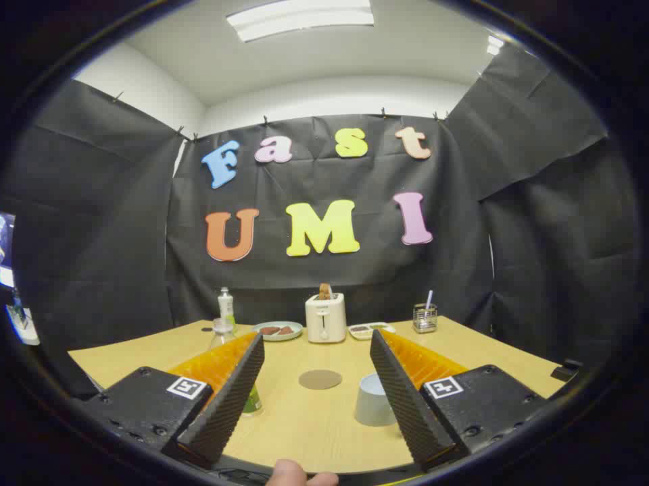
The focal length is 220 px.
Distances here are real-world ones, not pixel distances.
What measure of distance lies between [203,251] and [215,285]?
21.9 cm

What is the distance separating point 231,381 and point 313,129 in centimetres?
128.8

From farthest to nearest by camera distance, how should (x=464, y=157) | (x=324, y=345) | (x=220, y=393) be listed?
1. (x=464, y=157)
2. (x=324, y=345)
3. (x=220, y=393)

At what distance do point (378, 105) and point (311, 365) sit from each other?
160.1 centimetres

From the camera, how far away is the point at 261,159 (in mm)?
1073

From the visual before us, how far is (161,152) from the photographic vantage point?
943 mm

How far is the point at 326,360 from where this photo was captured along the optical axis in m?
0.474

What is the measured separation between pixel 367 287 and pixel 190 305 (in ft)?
3.039

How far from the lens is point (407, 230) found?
37.71 inches

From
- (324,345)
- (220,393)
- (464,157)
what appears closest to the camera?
(220,393)

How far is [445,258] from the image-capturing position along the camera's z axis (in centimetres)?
92.1

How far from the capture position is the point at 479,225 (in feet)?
3.008

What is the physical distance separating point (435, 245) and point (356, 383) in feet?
2.659

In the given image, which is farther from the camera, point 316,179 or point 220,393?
point 316,179

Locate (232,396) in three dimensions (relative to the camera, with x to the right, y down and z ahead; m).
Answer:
(-0.041, 0.081, 0.067)

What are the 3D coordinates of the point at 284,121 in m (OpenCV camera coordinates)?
(-0.231, -0.839, 1.099)

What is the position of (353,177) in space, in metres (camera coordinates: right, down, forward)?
(0.142, -0.369, 1.015)

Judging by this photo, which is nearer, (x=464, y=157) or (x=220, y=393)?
(x=220, y=393)

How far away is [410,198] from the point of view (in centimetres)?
97.8

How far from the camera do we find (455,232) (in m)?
0.932

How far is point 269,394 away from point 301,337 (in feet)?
1.262

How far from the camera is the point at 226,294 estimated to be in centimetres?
74.8

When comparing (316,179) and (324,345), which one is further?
(316,179)
